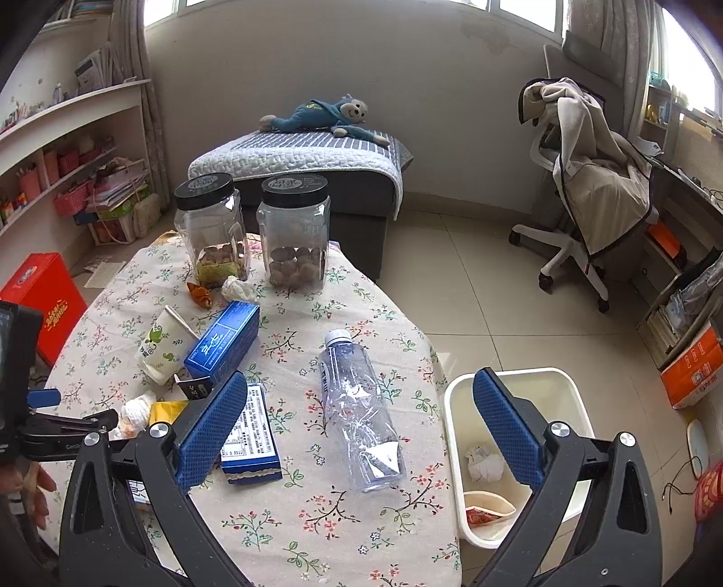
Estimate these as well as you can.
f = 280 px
Operator: How far back from the lens is pixel (x=251, y=108) in cm? Round it.
Robot: 95cm.
Operator: Now find how far pixel (x=322, y=491) is from pixel (x=302, y=373). In cm, please. Round it.
Robot: 14cm.
Operator: In the actual world, pixel (x=374, y=300) is how far from pixel (x=251, y=108) in cm? Round it.
Robot: 109cm.
